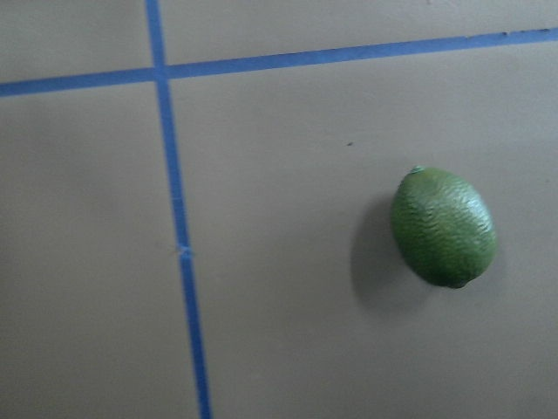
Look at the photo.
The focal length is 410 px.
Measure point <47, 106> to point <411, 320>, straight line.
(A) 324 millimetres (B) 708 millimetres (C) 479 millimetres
A
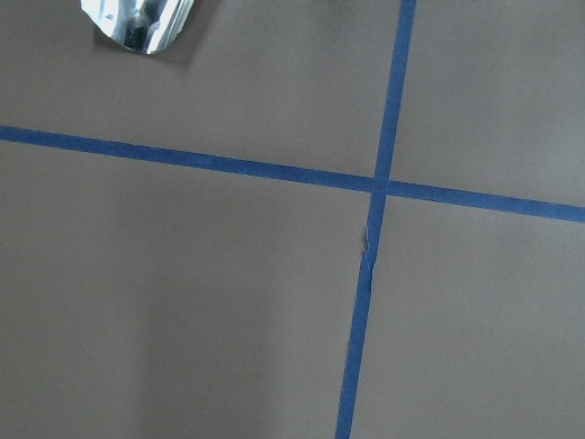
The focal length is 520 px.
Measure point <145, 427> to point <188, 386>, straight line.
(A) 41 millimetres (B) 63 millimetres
A
